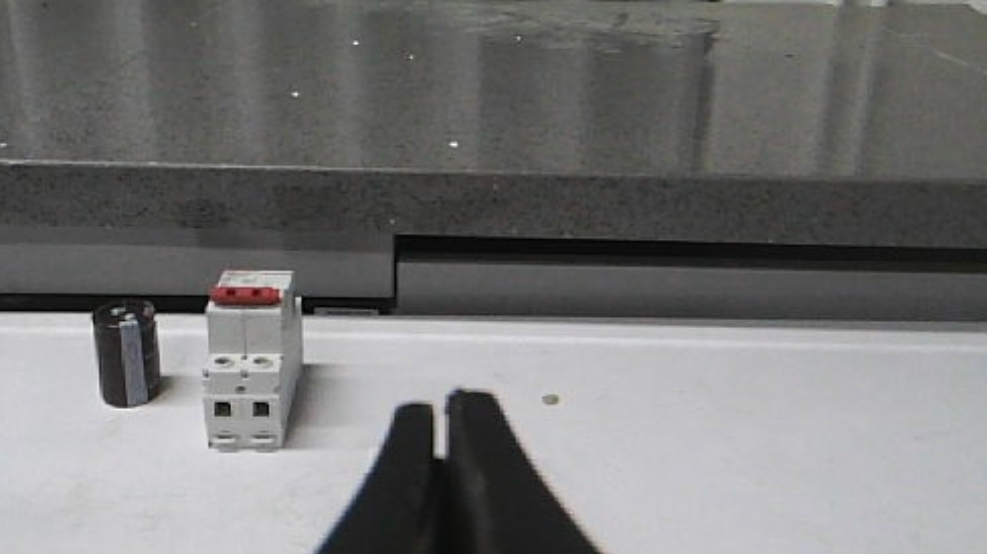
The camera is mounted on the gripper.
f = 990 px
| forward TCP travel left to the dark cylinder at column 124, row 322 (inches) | 12.8 |
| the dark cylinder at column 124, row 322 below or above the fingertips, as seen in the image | above |
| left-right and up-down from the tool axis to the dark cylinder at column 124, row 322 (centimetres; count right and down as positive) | [-15.5, 14.9] |
